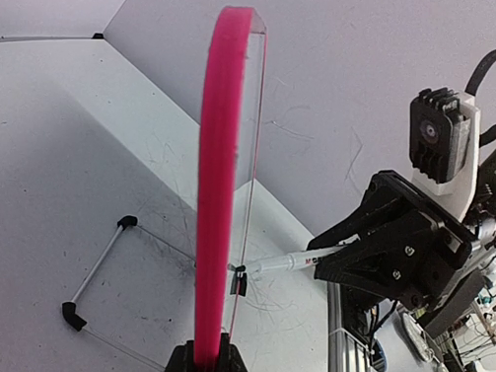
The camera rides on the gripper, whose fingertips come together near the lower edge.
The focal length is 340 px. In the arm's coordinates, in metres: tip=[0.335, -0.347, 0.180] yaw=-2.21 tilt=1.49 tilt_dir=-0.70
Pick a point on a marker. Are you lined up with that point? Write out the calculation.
Marker: at (296, 261)
Spot straight below the gripper: below the image
Gap right in the image ≈ 0.066 m
Gap up in the image ≈ 0.084 m
Image right, in the arm's axes = (cos(yaw), sin(yaw)) = (cos(-2.21), sin(-2.21)) = (-0.597, -0.803)
Image up, in the arm's axes = (-sin(yaw), cos(yaw)) = (0.803, -0.597)
Move = gap right × image right + gap up × image up = 0.066 × (-0.597, -0.803) + 0.084 × (0.803, -0.597) = (0.028, -0.103) m
New position = tip + move = (0.335, -0.347) + (0.028, -0.103) = (0.363, -0.450) m
Distance to move = √(0.028² + (-0.103)²) = 0.107 m
Lined up (within 0.02 m)? 0.107 ≥ 0.02, so no
